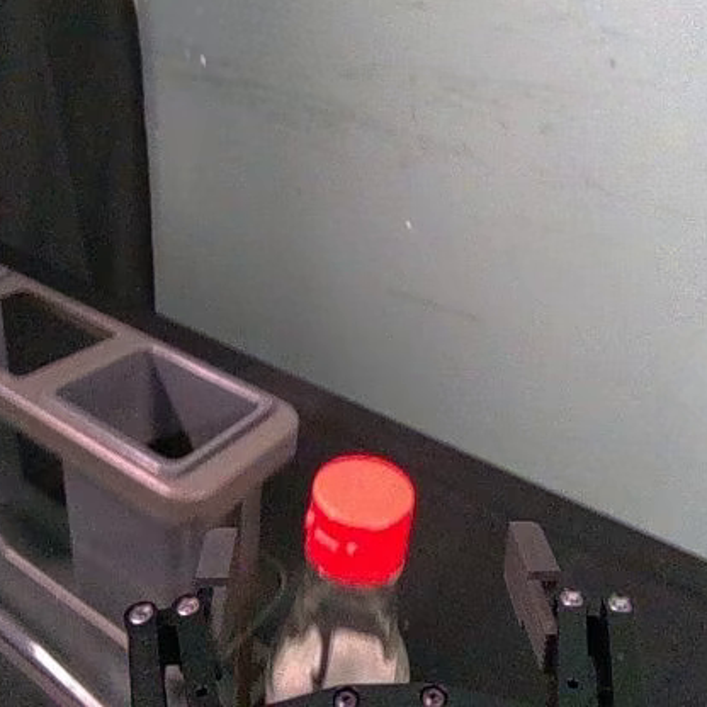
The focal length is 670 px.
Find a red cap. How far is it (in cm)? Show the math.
Position in the image: (362, 517)
Endpoints: (348, 585), (369, 454)
Apparent span = √((369 − 348)² + (585 − 454)²) = 133 px
True span ≈ 3.6 cm
Depth = focal length × true span ÷ apparent span = 670 × 3.6 ÷ 133 = 18.1 cm
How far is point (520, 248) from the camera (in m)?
0.73
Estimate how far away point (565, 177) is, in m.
0.68
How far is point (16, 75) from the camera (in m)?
0.86
